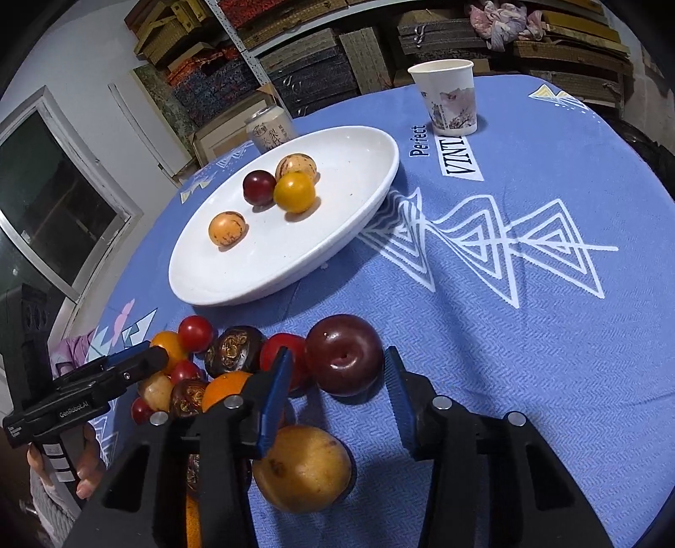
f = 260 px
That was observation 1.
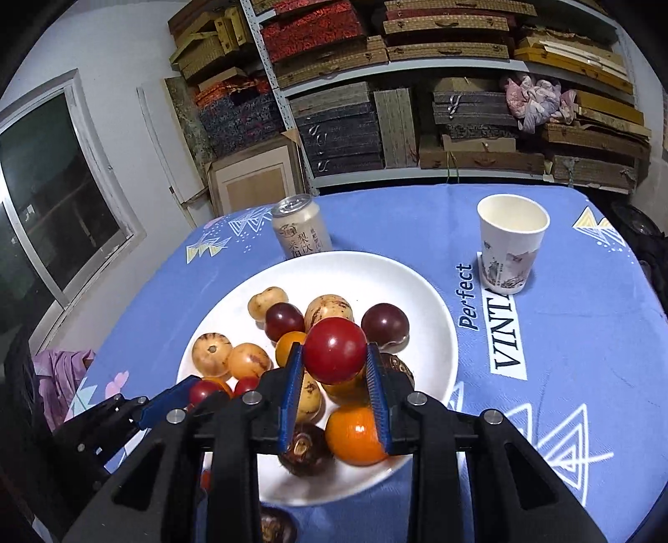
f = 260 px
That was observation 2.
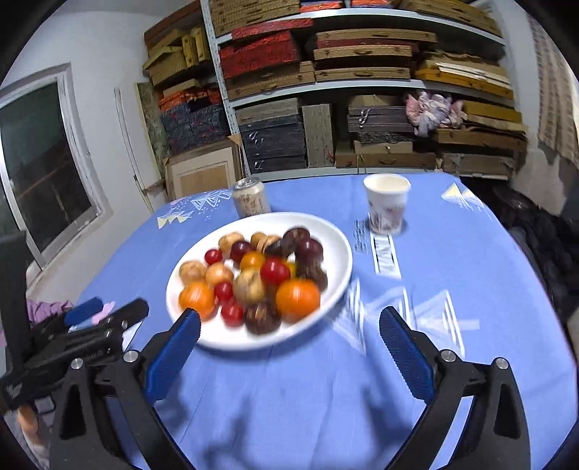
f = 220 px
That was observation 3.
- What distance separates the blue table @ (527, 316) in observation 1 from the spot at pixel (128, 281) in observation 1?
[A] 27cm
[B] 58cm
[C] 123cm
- [B] 58cm
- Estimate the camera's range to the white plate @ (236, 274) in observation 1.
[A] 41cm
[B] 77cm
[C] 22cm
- [C] 22cm
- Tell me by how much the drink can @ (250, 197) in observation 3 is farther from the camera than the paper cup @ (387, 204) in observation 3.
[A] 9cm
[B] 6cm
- [A] 9cm
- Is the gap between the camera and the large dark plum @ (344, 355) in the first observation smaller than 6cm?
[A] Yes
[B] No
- [B] No
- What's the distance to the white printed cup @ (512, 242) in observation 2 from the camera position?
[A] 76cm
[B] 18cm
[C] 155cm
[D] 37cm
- [B] 18cm
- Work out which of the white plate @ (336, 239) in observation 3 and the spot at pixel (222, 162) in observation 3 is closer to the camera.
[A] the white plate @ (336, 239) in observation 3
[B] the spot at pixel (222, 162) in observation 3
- [A] the white plate @ (336, 239) in observation 3
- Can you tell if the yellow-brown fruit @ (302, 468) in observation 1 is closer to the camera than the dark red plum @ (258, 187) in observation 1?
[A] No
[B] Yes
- [B] Yes
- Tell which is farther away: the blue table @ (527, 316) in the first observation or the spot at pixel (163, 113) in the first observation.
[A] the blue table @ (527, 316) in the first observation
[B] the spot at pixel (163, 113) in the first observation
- [B] the spot at pixel (163, 113) in the first observation
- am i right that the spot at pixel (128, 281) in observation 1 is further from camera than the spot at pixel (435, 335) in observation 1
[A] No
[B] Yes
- [B] Yes
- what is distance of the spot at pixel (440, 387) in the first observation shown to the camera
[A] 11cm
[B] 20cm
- [A] 11cm
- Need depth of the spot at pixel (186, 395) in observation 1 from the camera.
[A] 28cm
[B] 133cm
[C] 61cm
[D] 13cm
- [D] 13cm
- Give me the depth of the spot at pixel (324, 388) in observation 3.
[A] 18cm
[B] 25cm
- [A] 18cm
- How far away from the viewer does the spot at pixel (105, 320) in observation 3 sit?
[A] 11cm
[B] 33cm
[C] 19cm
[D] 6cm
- [A] 11cm
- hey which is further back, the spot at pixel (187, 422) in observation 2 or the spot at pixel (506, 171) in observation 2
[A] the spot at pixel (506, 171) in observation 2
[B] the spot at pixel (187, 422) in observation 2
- [A] the spot at pixel (506, 171) in observation 2
